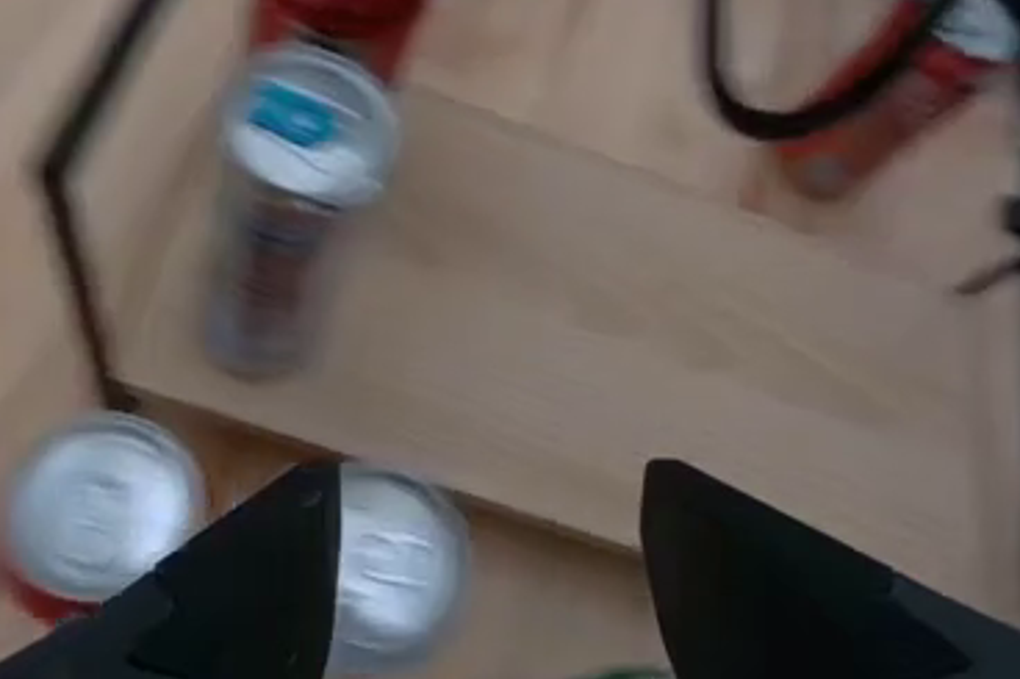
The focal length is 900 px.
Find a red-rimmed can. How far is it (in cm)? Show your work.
Pixel: (106, 491)
Endpoints: (6, 569), (181, 447)
Apparent span = sqrt((181 - 6)**2 + (569 - 447)**2) = 213 px
Real span ~ 5.7 cm
Depth = focal length * real span / apparent span = 900 * 5.7 / 213 = 24.1 cm
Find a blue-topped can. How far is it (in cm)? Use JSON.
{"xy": [309, 131], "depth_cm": 25.5}
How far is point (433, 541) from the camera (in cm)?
27.4
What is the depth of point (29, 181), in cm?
42.2
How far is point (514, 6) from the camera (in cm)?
55.5
